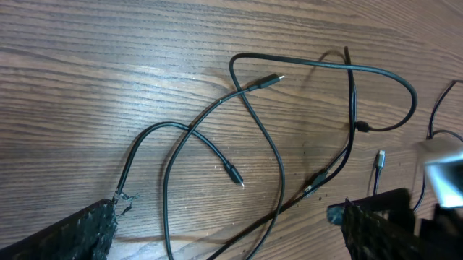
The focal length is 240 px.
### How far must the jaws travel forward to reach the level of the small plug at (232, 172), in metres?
0.140

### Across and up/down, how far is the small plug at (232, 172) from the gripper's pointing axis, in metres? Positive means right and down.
[0.001, 0.082]

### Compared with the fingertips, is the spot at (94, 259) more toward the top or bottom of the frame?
bottom

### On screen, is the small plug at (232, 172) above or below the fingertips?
above

